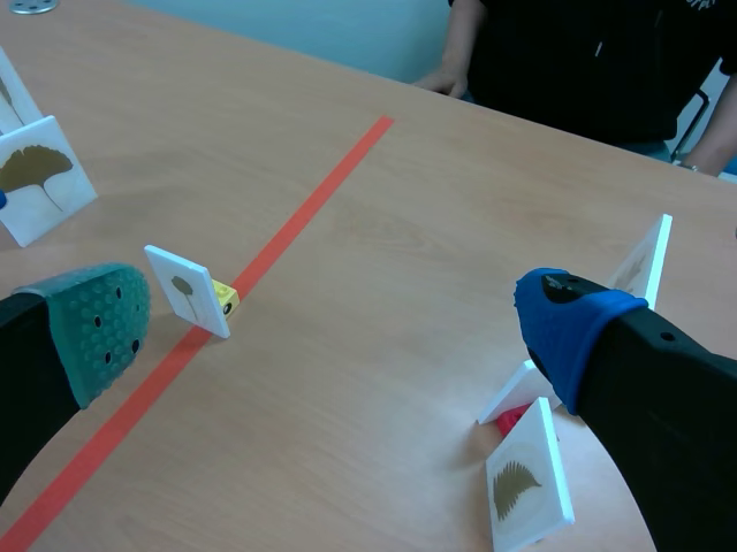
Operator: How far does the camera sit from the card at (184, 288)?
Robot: That's 35.6 cm.
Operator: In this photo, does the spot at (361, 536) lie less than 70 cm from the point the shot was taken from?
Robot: yes
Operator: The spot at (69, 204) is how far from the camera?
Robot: 46.4 cm or so.
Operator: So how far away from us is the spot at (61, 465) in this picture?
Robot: 31.9 cm from the camera.
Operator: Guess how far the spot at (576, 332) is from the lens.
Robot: Roughly 9.3 cm.
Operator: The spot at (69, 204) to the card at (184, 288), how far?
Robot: Close to 21.7 cm.
